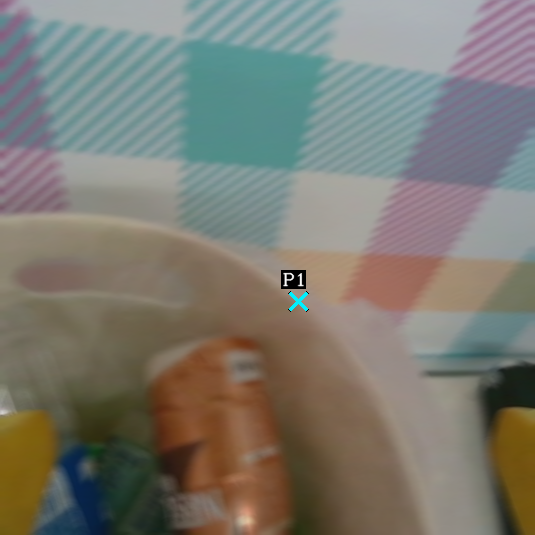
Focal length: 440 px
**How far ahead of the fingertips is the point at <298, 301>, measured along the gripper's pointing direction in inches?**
Approximately 4 inches.

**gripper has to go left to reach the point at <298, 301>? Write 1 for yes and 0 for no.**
0

